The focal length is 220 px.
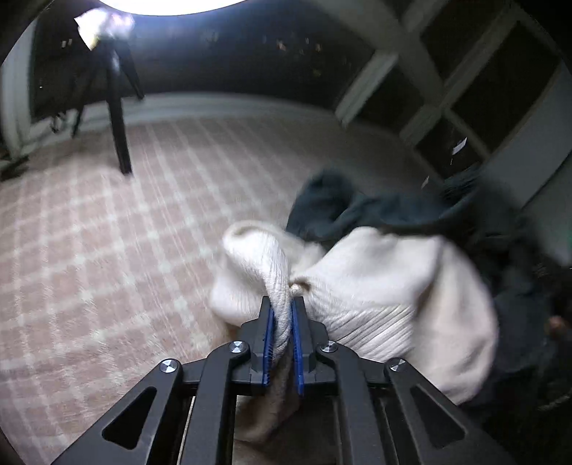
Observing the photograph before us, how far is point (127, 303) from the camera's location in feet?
0.55

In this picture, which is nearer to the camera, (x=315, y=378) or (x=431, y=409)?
(x=431, y=409)

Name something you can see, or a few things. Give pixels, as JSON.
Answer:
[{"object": "checked rug", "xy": [106, 234]}, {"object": "cream knit", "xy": [378, 288]}]

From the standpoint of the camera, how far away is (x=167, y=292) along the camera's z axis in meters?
0.19

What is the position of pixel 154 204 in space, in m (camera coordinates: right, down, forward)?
(-0.162, -0.036, 0.242)

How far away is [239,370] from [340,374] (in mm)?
35

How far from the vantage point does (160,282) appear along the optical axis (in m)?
0.20

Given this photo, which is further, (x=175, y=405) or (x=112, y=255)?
(x=112, y=255)

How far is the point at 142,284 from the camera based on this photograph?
0.18 meters

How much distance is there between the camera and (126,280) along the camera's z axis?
178 millimetres

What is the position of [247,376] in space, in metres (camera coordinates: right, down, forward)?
(-0.013, 0.048, 0.063)

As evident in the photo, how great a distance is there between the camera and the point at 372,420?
38 millimetres

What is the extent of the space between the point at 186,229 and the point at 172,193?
5.9 centimetres

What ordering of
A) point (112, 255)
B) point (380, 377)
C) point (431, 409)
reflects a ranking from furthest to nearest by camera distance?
point (112, 255)
point (380, 377)
point (431, 409)

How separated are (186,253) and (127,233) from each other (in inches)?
3.01

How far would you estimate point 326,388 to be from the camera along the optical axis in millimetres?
61

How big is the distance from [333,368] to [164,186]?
11.32 inches

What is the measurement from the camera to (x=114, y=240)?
192 millimetres
